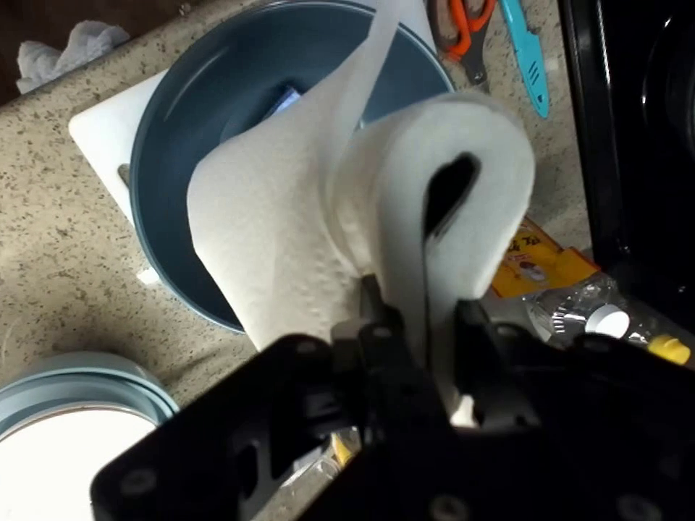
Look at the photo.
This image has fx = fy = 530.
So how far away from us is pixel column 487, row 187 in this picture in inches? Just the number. 6.4
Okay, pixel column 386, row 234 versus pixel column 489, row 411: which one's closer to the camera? pixel column 489, row 411
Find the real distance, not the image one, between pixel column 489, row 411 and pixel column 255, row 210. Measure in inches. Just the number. 4.7
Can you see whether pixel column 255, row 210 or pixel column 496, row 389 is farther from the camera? pixel column 255, row 210
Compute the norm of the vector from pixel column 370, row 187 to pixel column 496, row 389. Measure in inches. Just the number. 2.9
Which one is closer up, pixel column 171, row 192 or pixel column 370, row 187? pixel column 370, row 187
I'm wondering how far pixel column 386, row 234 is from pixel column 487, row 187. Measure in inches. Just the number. 1.4
